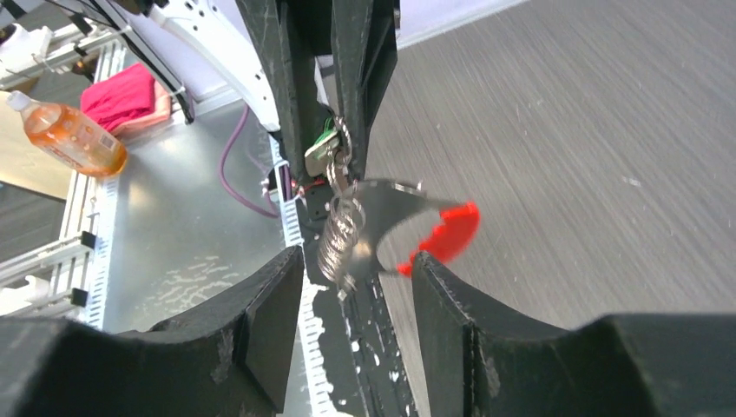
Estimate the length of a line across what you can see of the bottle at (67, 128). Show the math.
Real size ≈ 9.7 cm
Edges: (51, 155), (79, 110)
Size in the image = sqrt((79 - 51)^2 + (155 - 110)^2) = 53 px
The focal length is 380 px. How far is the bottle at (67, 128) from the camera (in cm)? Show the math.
Distance from the camera = focal length * real size / size in the image = 380 * 9.7 / 53 = 69.5 cm
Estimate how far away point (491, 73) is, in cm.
65.8
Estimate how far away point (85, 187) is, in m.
0.786
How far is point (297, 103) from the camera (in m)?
0.158
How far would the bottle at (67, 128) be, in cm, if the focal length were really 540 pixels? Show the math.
Distance from the camera = focal length * real size / size in the image = 540 * 9.7 / 53 = 98.8 cm
